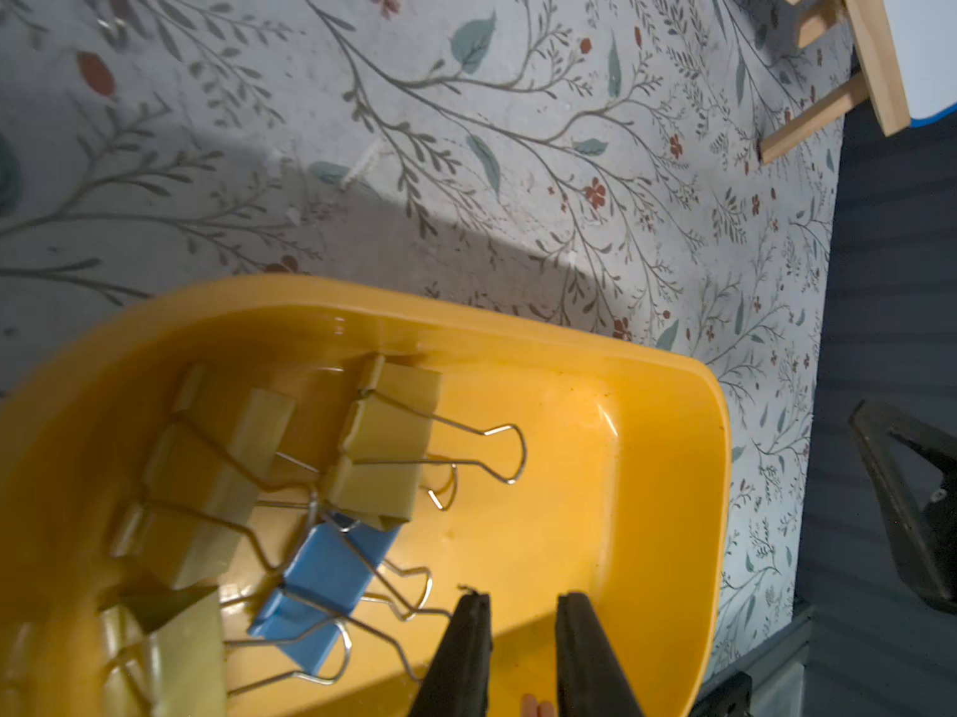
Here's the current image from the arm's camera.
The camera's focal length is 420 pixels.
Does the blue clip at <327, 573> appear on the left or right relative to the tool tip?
left

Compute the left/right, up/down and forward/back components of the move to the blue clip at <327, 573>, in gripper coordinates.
Left 0.060 meters, down 0.024 meters and forward 0.030 meters

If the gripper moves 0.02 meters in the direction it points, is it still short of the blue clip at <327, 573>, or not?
Yes

